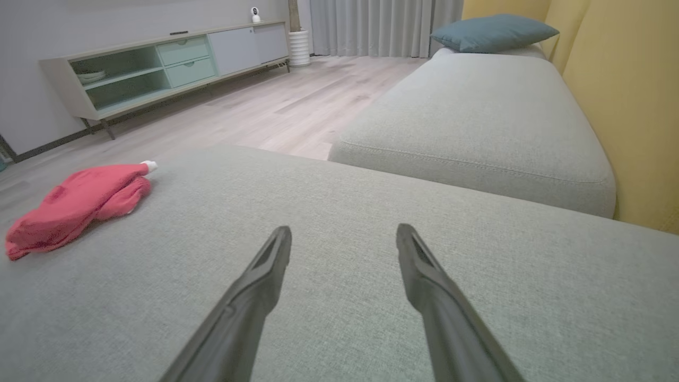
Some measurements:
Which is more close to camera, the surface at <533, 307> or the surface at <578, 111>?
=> the surface at <533, 307>
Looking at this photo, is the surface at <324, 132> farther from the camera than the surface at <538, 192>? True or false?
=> true
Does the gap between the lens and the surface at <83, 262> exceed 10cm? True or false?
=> true
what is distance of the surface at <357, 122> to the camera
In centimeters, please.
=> 64cm
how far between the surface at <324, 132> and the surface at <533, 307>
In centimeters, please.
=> 142cm
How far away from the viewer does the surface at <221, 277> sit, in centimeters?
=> 25cm
